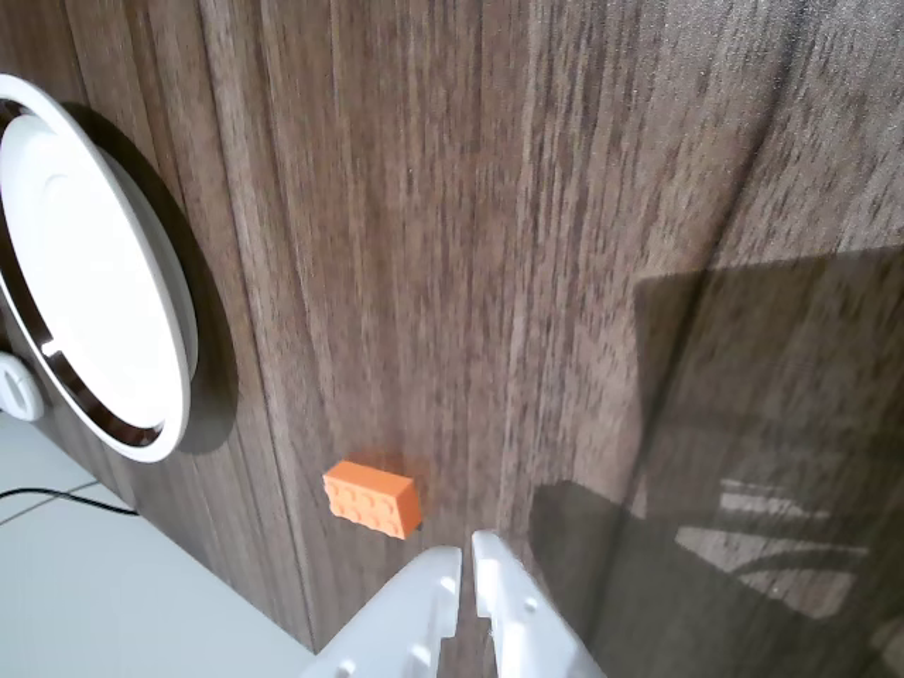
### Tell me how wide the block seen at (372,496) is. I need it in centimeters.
2.1cm

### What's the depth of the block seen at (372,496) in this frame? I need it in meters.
0.170m

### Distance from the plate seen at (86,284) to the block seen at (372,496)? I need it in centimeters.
19.8cm

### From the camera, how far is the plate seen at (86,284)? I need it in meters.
0.255m

